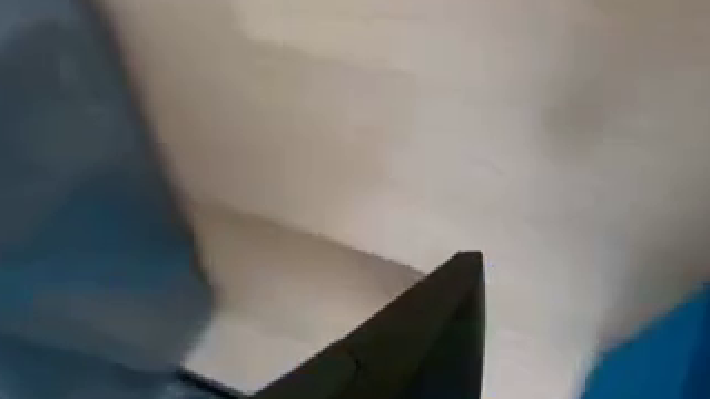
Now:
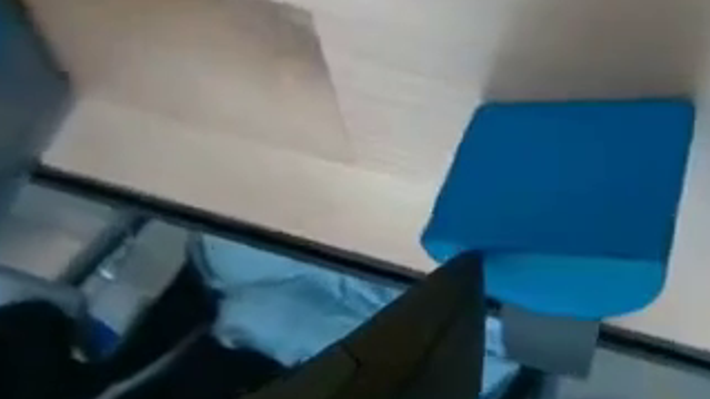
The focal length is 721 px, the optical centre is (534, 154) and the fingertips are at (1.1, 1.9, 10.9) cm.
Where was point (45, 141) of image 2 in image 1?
[186, 348]
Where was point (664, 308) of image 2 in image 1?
out of view
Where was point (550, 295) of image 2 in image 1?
out of view
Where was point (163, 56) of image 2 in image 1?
[293, 287]
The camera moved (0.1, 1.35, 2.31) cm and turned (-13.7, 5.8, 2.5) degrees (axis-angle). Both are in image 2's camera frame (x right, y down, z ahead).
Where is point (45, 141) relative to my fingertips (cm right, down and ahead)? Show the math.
In image 1: (186, 348)
Lens distortion: small
Without the rotation = (186, 348) rotated by (13.7, -5.8, -2.5) degrees = (112, 193)
Parallax in x = 112 − 45 = 67 px
Pixels from centre = 112 − 534 = -422 px
Depth = (focal length × move right − pixels from centre × move ahead) / parallax = (721 × 0.1 − (-422) × 2.31) / 67 = (72.1 − (-974.82)) / 67 = 1046.92 / 67 = 15.6 cm
Right of the camera ≈ -10.7 cm
Down from the camera ≈ -0.3 cm
From the fingertips = (right, down, depth) − fingertips = (-10.7, -0.3, 15.6) − (1.1, 1.9, 10.9) = (-11.8, -2.2, 4.7) cm
Would closing now pinch that exact spot? no
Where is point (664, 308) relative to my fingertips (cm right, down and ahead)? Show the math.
In image 1: out of view, so can't triangulate
Depth ≈ 17.1 cm
Right of the camera = (x − centre x) × depth / focal length = (664 − 534) × 17.1 / 721 = 3.1 cm
Down from the camera = (y − centre y) × depth / focal length = (308 − 154) × 17.1 / 721 = 3.7 cm
From the fingertips = (right, down, depth) − fingertips = (3.1, 3.7, 17.1) − (1.1, 1.9, 10.9) = (2.0, 1.8, 6.2) cm
Would closing now pinch that exact spot? no
